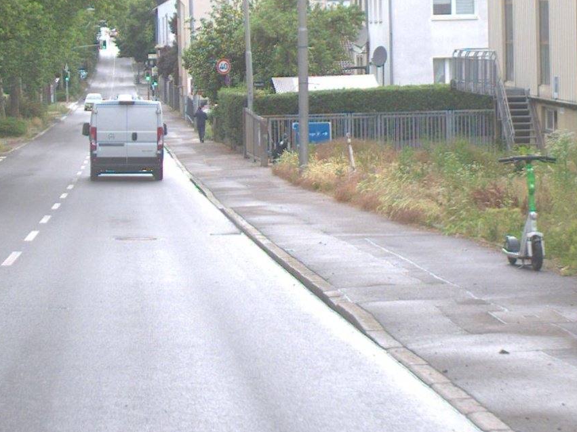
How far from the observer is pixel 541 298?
19.8m

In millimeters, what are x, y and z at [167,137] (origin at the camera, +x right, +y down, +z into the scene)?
(-3296, -2119, 63316)

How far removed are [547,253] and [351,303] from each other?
3709 millimetres

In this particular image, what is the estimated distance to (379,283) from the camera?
2226 cm

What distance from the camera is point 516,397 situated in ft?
44.2

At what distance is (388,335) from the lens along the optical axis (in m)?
17.8

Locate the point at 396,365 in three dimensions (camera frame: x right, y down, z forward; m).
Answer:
(0.71, 0.99, 15.47)

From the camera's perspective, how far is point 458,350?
16087 millimetres

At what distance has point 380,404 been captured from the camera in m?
13.5

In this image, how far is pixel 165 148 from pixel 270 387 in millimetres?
49155

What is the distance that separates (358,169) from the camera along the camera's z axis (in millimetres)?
50993

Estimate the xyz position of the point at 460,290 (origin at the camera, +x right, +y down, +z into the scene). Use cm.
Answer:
(153, 66, 2090)

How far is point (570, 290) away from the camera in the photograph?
799 inches

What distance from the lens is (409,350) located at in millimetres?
16536

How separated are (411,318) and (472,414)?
18.4 feet

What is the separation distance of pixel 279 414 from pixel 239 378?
178 centimetres
